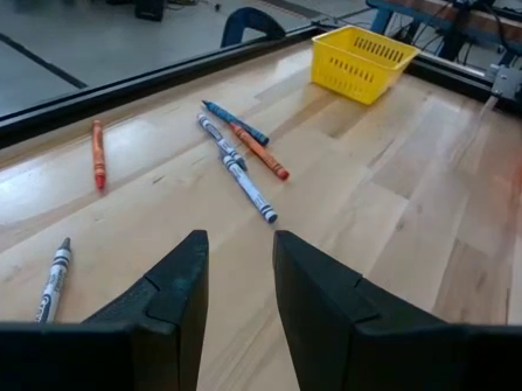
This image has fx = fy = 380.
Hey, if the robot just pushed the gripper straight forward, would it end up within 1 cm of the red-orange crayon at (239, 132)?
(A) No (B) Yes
(A) No
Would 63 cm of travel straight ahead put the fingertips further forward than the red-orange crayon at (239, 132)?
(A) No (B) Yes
(B) Yes
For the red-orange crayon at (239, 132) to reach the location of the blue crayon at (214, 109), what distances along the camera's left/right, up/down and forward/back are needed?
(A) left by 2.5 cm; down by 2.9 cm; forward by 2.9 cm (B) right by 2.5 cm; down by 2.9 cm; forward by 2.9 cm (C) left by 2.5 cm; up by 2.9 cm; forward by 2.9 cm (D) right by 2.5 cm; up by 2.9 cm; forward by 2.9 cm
(C) left by 2.5 cm; up by 2.9 cm; forward by 2.9 cm
